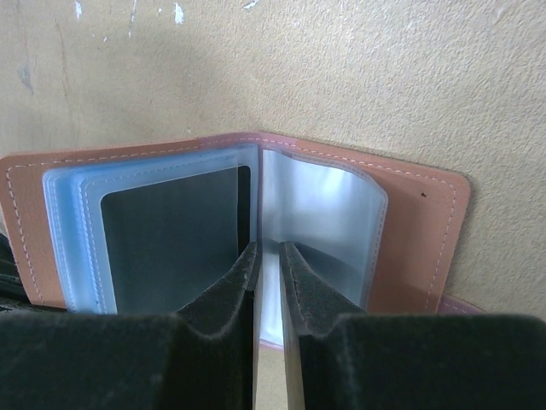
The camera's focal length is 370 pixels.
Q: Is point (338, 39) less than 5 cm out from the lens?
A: no
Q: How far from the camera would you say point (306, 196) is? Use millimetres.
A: 136 mm
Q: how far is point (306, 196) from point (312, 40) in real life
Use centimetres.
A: 5 cm
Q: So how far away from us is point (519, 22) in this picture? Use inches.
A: 3 in
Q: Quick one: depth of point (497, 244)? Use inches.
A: 4 in
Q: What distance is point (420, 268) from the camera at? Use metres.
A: 0.12 m
